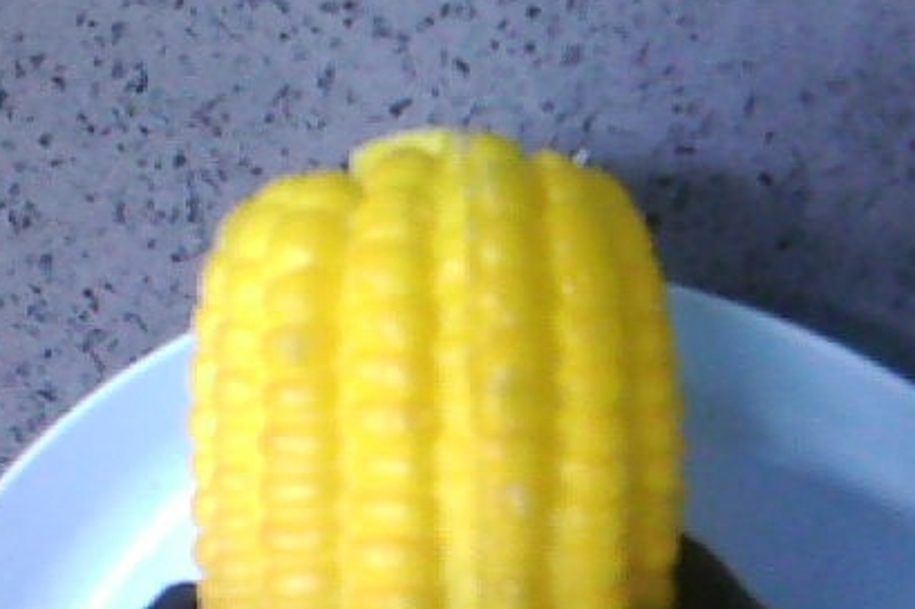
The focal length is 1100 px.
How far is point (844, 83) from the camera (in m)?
0.15
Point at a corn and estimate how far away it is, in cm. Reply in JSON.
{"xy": [437, 415], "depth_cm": 9.5}
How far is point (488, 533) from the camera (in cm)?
9.4
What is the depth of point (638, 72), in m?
0.16
